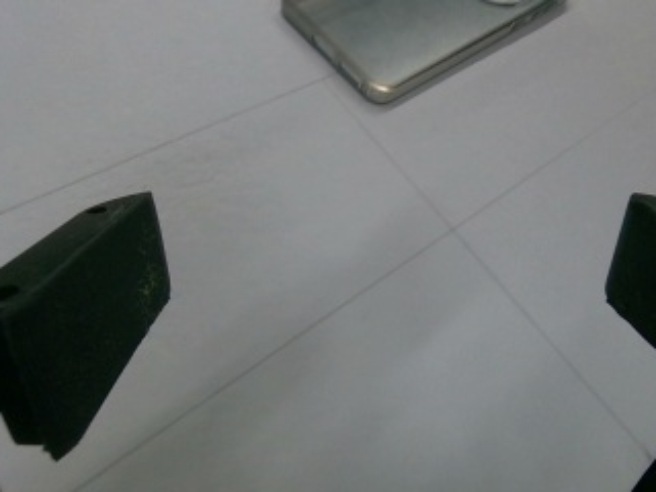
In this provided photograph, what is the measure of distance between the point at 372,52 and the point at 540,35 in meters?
0.105

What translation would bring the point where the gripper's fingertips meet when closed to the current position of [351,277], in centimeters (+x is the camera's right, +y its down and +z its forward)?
(-0.3, 1.6, 5.8)

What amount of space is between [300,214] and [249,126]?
47 mm

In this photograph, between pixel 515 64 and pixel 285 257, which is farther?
pixel 515 64

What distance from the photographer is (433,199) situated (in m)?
0.185

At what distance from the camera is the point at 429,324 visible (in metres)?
0.161

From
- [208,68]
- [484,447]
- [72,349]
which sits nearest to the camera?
[72,349]

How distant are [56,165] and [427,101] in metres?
0.158

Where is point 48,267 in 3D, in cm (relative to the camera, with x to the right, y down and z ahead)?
(-3.9, 0.3, 6.4)

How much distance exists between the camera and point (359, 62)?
0.689 feet

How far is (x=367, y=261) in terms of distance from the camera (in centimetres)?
16.9

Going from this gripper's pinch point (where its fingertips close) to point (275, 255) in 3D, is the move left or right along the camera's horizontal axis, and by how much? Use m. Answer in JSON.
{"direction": "left", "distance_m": 0.031}

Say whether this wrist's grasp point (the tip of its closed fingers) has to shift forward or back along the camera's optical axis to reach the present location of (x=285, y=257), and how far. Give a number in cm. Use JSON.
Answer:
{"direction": "forward", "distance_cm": 5.9}

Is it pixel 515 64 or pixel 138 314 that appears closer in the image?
pixel 138 314

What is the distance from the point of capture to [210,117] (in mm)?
189

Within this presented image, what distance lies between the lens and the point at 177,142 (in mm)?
182

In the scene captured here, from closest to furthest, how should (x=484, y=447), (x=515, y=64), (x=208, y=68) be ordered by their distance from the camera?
1. (x=484, y=447)
2. (x=208, y=68)
3. (x=515, y=64)

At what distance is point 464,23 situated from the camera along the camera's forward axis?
0.778 feet

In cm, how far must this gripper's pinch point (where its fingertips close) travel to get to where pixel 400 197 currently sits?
8.0

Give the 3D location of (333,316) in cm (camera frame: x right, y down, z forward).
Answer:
(0.2, 2.5, 15.8)

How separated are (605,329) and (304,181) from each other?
134mm

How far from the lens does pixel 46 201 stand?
6.45 inches

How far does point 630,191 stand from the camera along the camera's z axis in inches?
7.91

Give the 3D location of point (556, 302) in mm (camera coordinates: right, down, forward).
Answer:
(92, 23, 172)

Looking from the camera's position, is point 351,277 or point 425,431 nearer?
point 425,431

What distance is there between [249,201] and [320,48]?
0.092 m

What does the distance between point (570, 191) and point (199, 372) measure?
174 mm
